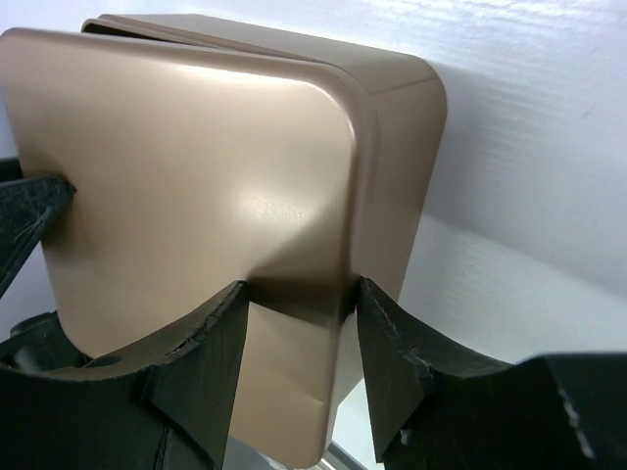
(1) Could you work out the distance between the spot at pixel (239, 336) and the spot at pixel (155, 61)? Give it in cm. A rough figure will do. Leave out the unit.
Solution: 10
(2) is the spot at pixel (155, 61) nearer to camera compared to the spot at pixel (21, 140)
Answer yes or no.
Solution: yes
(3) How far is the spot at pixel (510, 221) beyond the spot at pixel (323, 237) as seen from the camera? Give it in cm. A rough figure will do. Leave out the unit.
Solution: 3
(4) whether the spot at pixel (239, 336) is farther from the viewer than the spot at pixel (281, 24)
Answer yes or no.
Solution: no
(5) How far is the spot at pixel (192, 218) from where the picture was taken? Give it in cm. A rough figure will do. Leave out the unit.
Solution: 15
